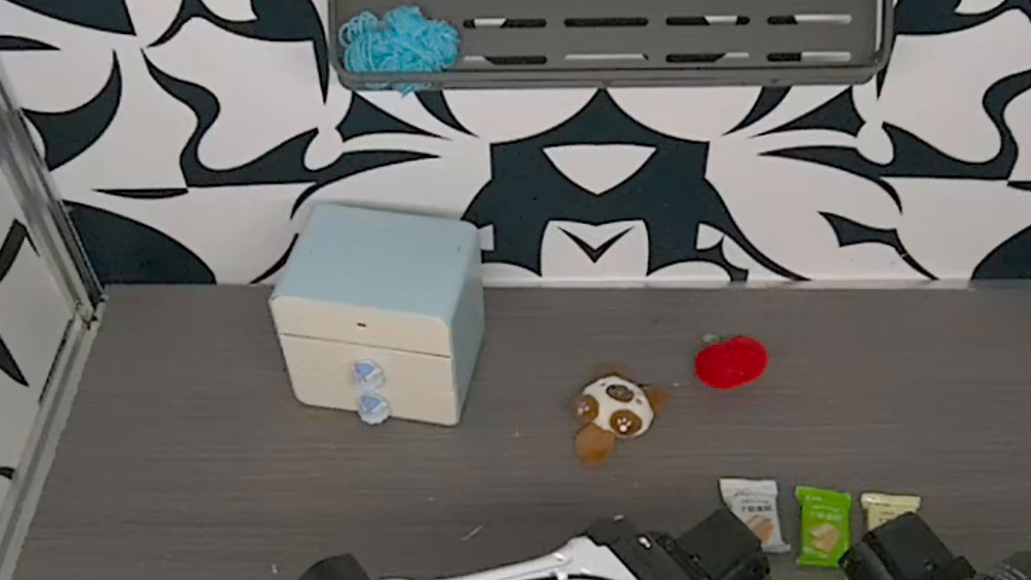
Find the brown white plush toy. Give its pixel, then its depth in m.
(614, 405), 1.082 m
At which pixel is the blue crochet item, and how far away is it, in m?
(405, 44), 0.921 m
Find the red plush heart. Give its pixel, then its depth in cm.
(736, 362), 113.7 cm
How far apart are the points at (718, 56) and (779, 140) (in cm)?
12.4
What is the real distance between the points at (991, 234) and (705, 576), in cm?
69.7
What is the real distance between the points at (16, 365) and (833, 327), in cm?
88.7
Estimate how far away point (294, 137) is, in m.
1.11
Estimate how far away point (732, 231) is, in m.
1.22
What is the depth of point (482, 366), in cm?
114.3
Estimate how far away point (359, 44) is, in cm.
92.2
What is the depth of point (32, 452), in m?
1.15
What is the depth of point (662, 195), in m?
1.16
